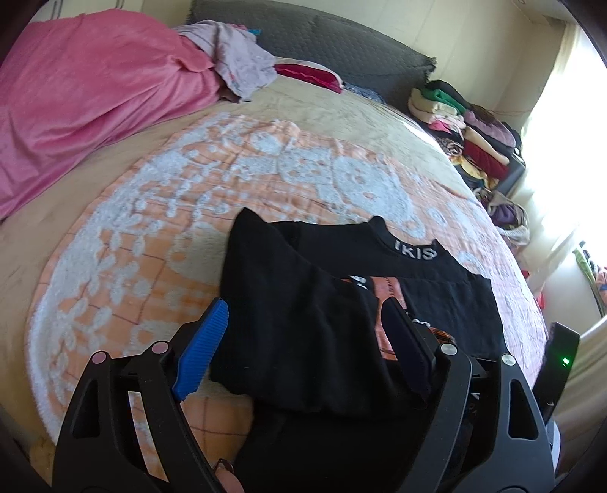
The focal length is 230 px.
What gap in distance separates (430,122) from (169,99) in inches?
64.13

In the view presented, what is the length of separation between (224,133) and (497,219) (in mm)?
1650

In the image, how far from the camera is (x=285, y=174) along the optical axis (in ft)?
1.261

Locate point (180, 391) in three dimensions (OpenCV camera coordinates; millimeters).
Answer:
(-38, 47, 54)

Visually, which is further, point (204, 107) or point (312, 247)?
point (204, 107)

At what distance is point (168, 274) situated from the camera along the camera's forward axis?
0.671ft

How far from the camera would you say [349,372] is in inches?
6.62

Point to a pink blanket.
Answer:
(76, 106)

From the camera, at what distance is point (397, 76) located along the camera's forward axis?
146.7 centimetres

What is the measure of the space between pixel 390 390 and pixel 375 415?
0.086ft

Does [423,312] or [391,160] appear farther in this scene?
[391,160]

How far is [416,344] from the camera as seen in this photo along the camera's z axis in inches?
2.89

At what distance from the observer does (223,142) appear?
38.9cm

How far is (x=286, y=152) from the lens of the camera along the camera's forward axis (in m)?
0.438

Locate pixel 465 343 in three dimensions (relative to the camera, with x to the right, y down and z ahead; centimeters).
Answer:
(22.5, 14.1, 24.4)

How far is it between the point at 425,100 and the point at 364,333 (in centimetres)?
189.6

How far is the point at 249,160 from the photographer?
38.2 cm

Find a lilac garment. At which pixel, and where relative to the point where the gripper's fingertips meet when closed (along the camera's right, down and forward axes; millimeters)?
(243,65), offset (-217, -679, 522)

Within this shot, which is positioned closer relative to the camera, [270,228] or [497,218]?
[270,228]
